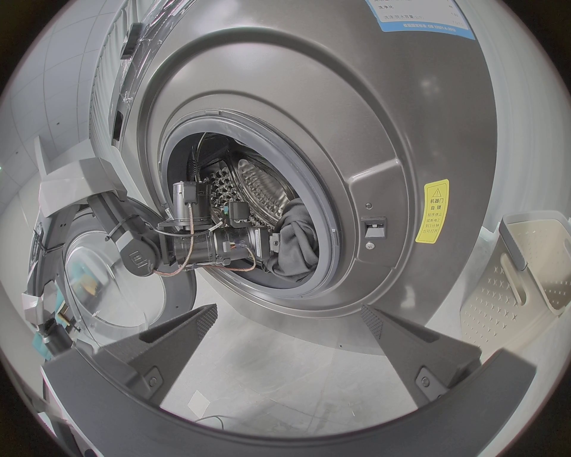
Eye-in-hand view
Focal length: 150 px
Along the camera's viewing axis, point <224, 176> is 50.7 cm out.
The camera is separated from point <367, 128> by 8.2 cm.
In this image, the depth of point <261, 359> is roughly 43.5 cm.
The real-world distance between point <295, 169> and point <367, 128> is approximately 6.2 cm.
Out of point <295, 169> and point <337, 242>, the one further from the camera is point <337, 242>.
